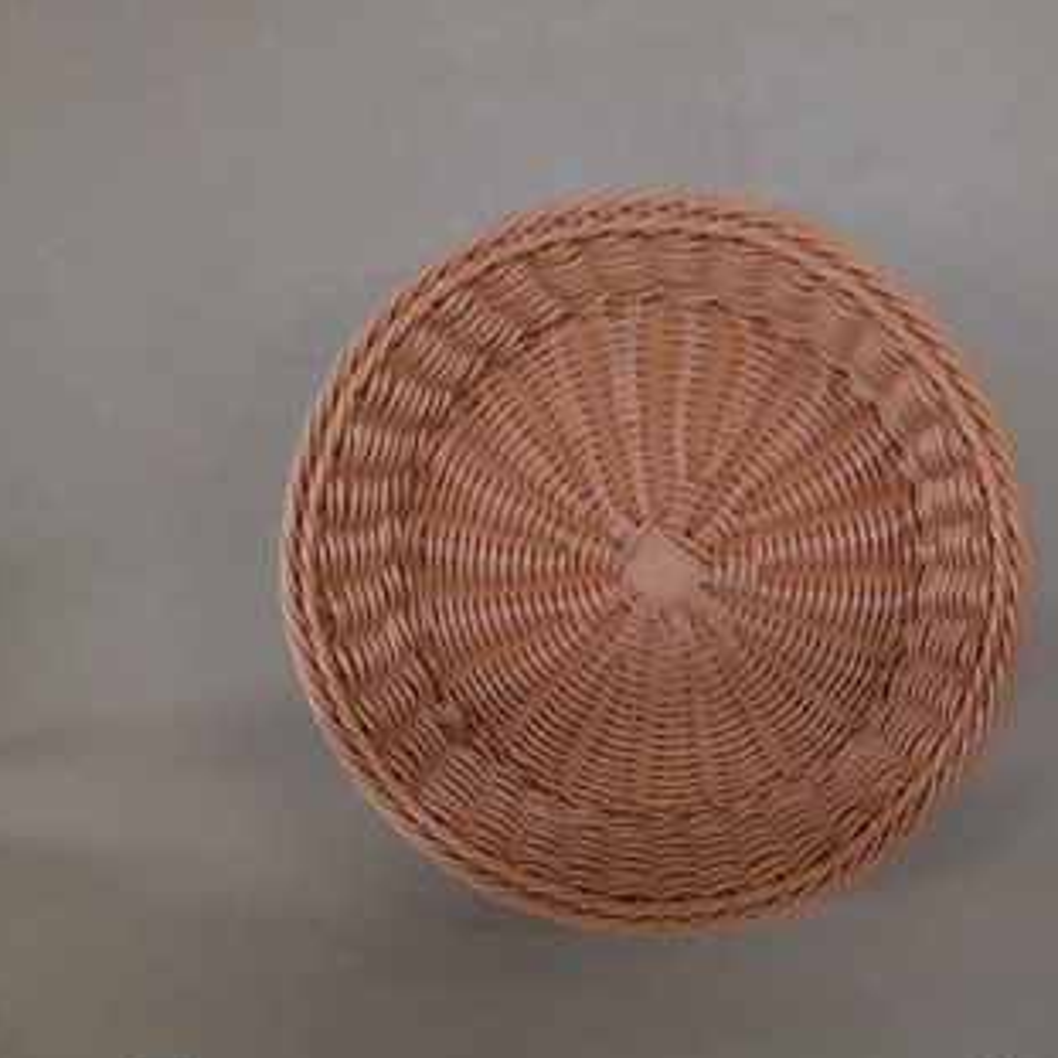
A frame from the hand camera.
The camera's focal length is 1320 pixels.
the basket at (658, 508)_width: 28.8cm
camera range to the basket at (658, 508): 55.6cm
